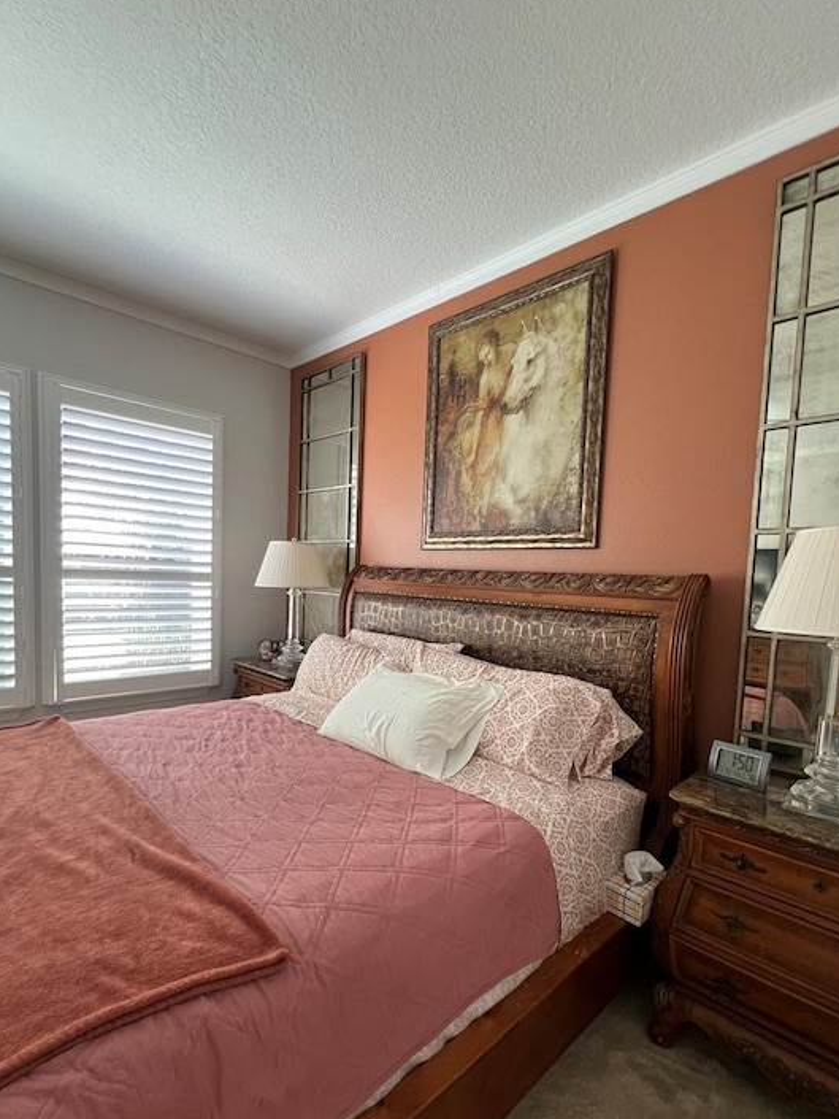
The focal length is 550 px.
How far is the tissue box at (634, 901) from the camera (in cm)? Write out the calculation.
Opposite edges: (605, 909), (664, 875)
Physical size ~ 20.8 cm
Size in pixels = sqrt((664 - 605)**2 + (909 - 875)**2) = 68 px
Distance from the camera = focal length * physical size / size in pixels = 550 * 20.8 / 68 = 168.2 cm
